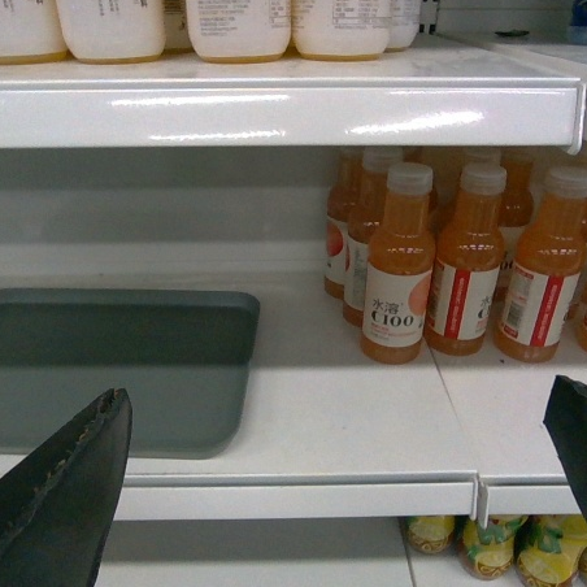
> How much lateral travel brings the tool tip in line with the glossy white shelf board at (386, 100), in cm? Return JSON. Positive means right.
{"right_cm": 3.7}
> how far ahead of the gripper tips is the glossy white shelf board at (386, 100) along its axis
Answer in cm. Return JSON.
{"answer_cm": 20.6}
